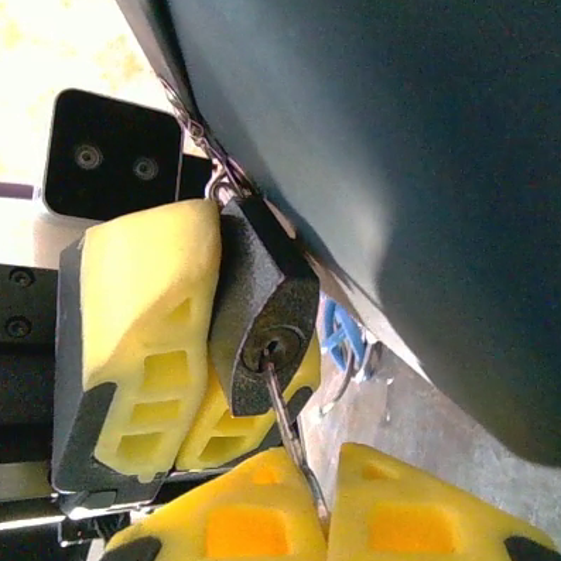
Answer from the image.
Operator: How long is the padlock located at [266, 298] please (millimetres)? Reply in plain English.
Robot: I'd guess 38 mm.
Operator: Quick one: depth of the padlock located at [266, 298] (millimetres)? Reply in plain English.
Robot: It's roughly 89 mm from the lens.
